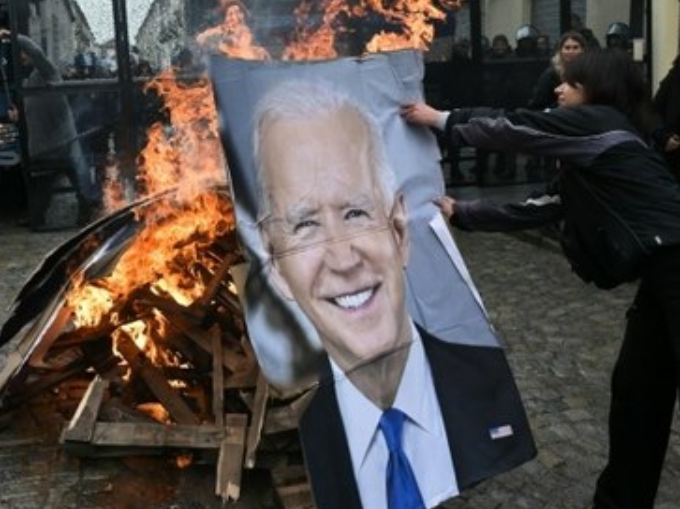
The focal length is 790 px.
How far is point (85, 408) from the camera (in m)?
3.902
